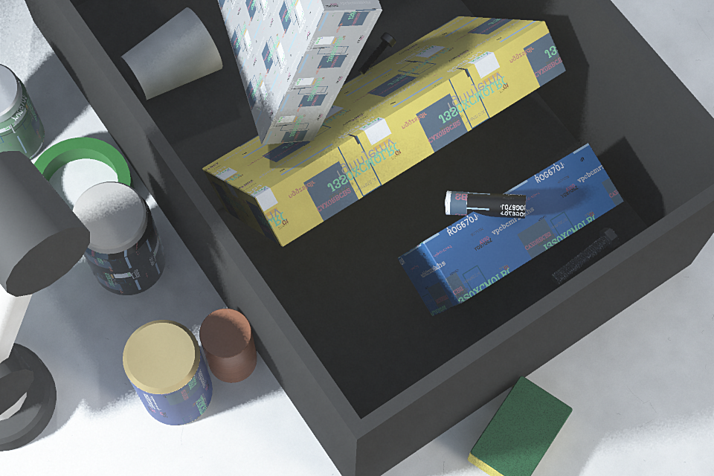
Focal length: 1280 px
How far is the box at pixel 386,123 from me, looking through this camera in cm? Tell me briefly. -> Roughly 111.6 centimeters from the viewpoint.
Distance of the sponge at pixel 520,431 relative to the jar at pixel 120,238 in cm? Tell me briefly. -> Just about 39.7 centimeters.
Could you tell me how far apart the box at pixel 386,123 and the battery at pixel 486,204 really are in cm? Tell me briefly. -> Just about 11.2 centimeters.
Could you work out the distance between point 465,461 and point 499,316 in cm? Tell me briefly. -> About 14.5 centimeters, straight-line.
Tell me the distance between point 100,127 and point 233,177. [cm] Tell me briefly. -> The distance is about 20.8 centimeters.
